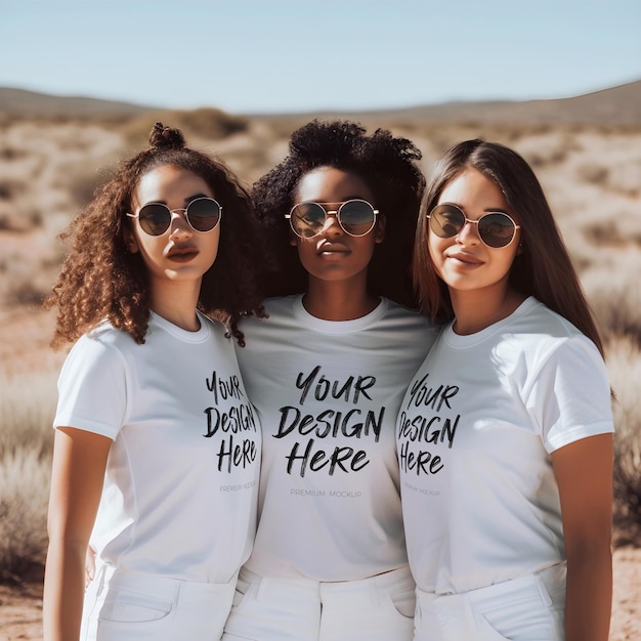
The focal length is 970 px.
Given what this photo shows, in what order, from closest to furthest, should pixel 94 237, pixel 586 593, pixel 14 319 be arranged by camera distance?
1. pixel 586 593
2. pixel 94 237
3. pixel 14 319

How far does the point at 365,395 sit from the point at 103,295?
37.3 inches

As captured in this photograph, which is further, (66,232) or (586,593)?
(66,232)

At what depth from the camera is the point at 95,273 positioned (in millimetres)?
2975

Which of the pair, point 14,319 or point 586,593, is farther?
point 14,319

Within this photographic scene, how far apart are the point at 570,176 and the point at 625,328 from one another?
33.0 ft

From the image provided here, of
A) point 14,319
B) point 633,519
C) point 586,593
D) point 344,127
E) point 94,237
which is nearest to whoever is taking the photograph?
point 586,593

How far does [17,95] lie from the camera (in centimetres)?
3288

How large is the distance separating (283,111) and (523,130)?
32.0m

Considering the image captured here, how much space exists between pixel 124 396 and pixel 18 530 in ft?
13.5

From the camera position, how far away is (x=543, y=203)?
118 inches

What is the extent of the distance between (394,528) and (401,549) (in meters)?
0.07

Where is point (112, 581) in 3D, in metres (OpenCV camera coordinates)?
(-0.59, 0.74, 2.73)

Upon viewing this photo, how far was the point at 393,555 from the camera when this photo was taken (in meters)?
3.17

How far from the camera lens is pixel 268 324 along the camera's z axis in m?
3.52

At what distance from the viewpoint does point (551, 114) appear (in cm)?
3403

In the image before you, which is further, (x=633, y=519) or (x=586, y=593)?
(x=633, y=519)

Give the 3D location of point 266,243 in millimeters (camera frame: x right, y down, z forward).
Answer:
(-200, -288, 3602)

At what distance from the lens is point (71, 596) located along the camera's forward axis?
8.49 ft

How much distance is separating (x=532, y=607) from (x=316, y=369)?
1.11 m

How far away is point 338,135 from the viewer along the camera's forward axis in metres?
3.71

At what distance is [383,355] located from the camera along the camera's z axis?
11.2 ft

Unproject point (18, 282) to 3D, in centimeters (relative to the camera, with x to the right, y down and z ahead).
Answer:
(-428, -55, 1373)
